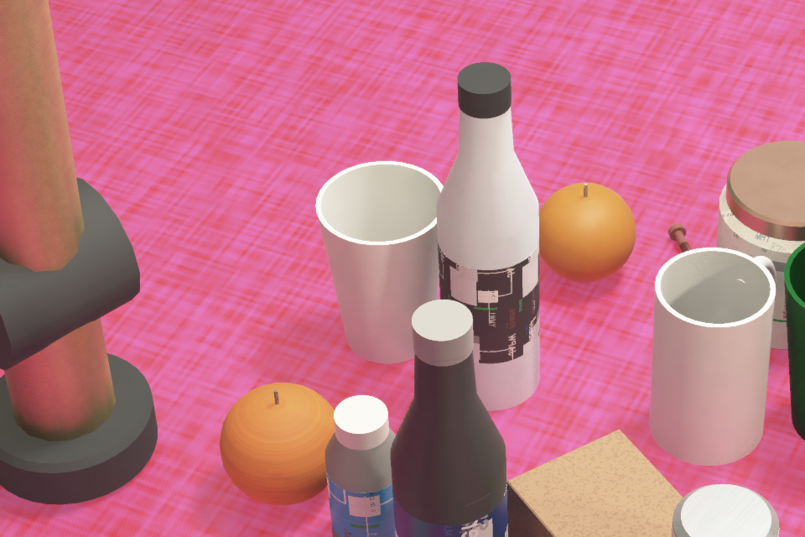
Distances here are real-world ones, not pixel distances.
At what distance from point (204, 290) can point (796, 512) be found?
0.42 metres

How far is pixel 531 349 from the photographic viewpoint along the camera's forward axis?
4.395 feet

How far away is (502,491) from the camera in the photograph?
3.750 feet

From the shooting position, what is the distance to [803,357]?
4.181 ft

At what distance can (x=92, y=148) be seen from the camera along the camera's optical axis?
5.157ft

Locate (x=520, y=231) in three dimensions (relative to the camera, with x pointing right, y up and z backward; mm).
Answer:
(68, 21, -1270)

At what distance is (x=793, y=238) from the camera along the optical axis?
1322mm

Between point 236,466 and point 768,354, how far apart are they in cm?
31.5

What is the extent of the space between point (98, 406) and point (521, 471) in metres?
0.25

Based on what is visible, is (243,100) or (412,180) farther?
(243,100)

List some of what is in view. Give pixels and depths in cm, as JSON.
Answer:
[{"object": "bottle", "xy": [360, 470], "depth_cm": 122.2}, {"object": "bolt", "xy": [679, 236], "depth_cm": 145.9}]

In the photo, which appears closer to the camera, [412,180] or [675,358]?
[675,358]

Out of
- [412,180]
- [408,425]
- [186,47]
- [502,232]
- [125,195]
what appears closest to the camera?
[408,425]

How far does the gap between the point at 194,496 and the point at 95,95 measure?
1.363 feet

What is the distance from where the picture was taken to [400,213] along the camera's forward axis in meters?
1.39

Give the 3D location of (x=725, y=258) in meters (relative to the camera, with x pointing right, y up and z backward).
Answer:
(0.189, 0.006, -1.291)

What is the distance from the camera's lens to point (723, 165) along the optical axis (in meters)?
1.53

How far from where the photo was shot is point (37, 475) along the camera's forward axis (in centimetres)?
129.4
